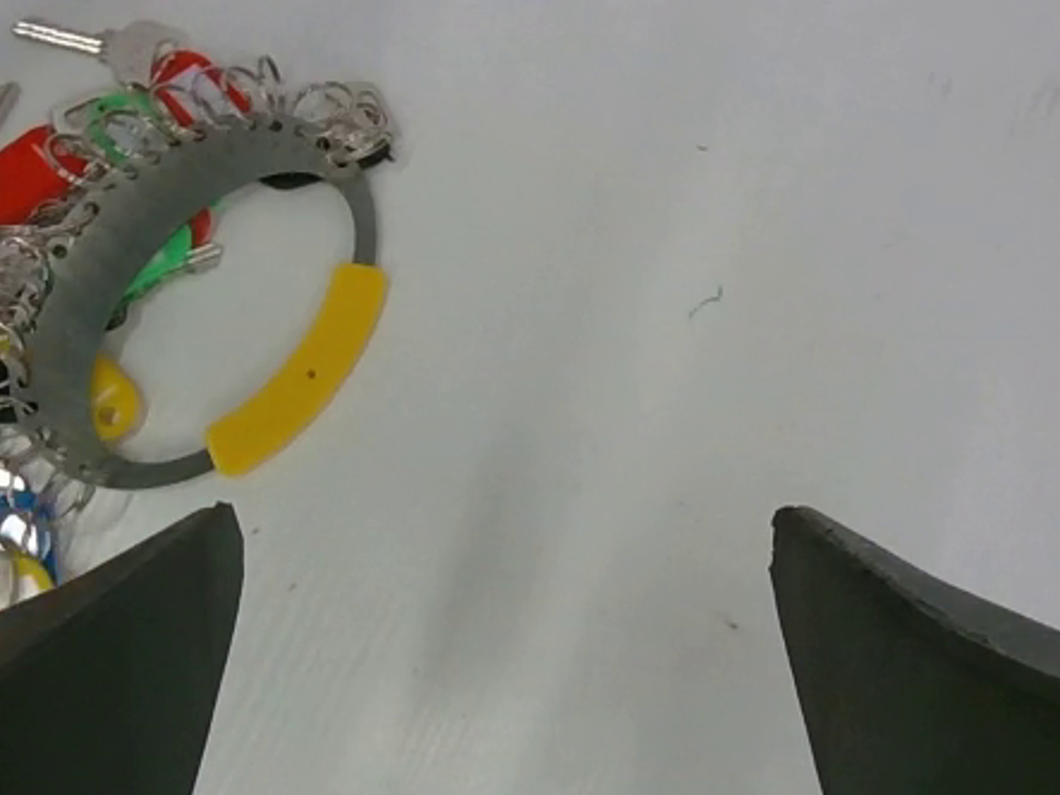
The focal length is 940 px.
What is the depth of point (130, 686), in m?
0.107
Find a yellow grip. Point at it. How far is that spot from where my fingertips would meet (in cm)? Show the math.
Where the fingertips would meet: at (505, 525), depth ≈ 14.9 cm
Yellow grip: at (247, 434), depth ≈ 28.9 cm
Forward = object depth - fingertip depth = 28.9 - 14.9 = 14.0 cm
Right of the fingertips ≈ -8.1 cm
Down from the fingertips ≈ -1.2 cm
Total distance = sqrt(forward^2 + right^2 + down^2) = sqrt(14.0^2 + (-8.1)^2 + (-1.2)^2) = 16.2 cm
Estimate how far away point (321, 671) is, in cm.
28.5
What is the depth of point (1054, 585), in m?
0.341
